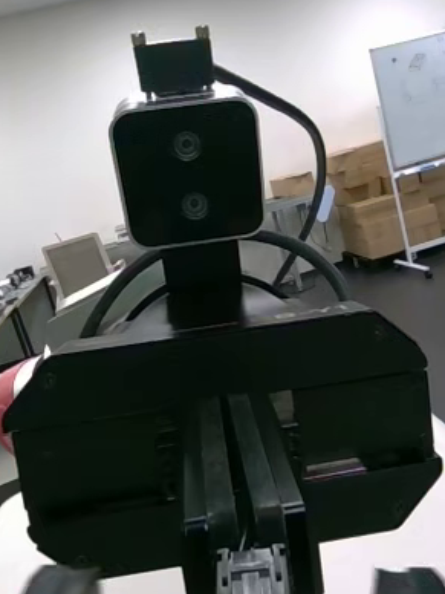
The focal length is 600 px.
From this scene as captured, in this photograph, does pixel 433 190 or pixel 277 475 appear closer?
pixel 277 475

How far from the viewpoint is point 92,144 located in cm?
467.8

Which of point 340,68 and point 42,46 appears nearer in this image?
point 42,46

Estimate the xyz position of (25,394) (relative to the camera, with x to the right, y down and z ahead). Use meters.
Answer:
(-0.052, 0.025, 0.159)

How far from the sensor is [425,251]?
4979mm

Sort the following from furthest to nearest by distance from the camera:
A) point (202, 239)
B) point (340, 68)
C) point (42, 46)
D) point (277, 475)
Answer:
point (340, 68)
point (42, 46)
point (202, 239)
point (277, 475)

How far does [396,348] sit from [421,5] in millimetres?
5502

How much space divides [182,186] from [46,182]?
188.16 inches

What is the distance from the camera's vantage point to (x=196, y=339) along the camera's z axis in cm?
16.2

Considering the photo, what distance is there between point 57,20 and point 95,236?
174.7 centimetres

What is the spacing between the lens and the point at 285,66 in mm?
4772

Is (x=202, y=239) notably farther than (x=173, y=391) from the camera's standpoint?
Yes

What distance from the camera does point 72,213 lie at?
15.572 feet

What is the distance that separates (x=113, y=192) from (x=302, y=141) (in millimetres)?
1569

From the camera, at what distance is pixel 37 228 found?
4730 mm

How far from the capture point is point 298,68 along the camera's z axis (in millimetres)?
4789

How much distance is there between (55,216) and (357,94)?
2.622 metres

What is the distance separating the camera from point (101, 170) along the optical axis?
471.9cm

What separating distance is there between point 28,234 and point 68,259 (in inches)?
31.84

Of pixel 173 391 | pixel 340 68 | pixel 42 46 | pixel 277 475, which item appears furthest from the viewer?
pixel 340 68

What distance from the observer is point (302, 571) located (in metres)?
0.100

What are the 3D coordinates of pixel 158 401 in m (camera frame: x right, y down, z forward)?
(-0.017, 0.028, 0.162)

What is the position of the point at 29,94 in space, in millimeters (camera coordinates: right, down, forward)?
(-1452, -1531, 4562)
